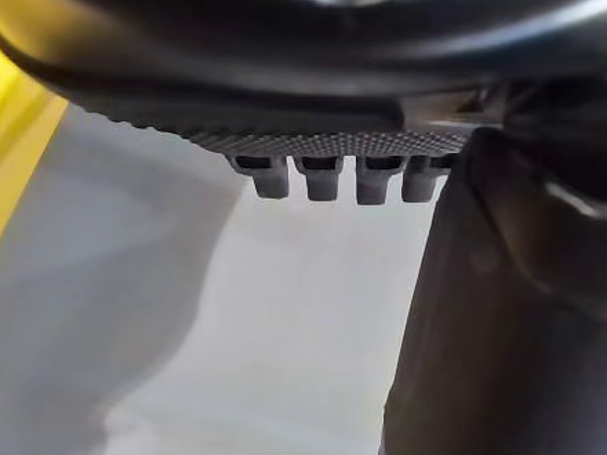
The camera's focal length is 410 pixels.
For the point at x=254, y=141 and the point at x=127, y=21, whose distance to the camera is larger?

The point at x=254, y=141

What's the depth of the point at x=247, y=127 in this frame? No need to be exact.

3 inches

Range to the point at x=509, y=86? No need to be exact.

2 inches

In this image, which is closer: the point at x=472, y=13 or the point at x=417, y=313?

The point at x=472, y=13

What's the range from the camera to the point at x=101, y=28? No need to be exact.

2 inches

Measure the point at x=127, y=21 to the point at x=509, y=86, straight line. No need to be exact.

2 inches

